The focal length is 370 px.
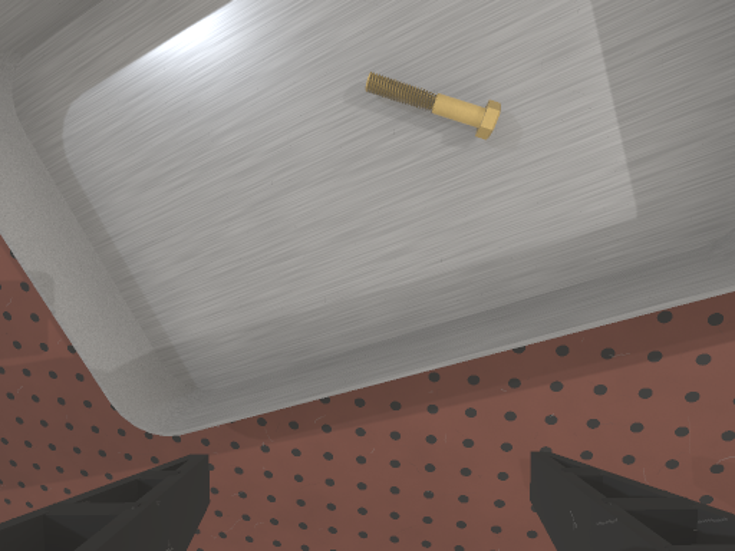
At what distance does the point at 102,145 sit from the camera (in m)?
0.19

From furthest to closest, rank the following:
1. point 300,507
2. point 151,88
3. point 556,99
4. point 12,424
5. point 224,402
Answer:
1. point 12,424
2. point 300,507
3. point 224,402
4. point 151,88
5. point 556,99

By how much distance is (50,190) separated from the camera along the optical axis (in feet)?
0.64

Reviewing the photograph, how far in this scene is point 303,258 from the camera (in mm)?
187

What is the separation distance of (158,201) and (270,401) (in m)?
0.12

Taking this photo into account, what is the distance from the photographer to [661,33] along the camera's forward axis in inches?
5.39

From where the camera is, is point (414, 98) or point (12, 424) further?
point (12, 424)

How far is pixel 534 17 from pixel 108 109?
0.639ft

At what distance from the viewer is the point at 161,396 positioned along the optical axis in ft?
0.69

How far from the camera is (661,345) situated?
6.88 inches

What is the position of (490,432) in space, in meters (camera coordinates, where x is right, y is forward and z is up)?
(0.068, 0.204, -0.087)

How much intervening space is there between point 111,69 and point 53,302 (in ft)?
0.37

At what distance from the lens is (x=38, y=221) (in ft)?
0.60

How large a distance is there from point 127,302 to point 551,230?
0.750 ft

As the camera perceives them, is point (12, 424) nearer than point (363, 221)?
No

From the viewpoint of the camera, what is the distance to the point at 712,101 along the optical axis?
0.461 ft

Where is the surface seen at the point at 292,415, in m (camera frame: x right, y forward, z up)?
(-0.045, 0.223, -0.084)
